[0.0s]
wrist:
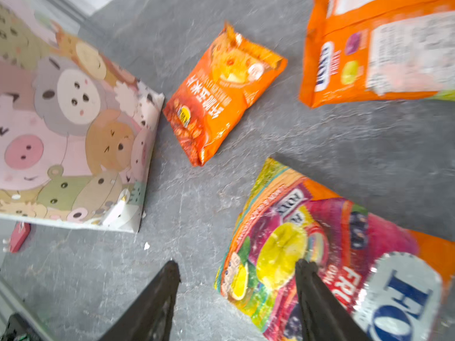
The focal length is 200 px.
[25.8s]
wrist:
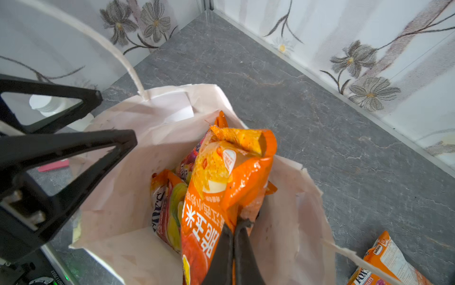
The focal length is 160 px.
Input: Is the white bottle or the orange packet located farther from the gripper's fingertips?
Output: white bottle
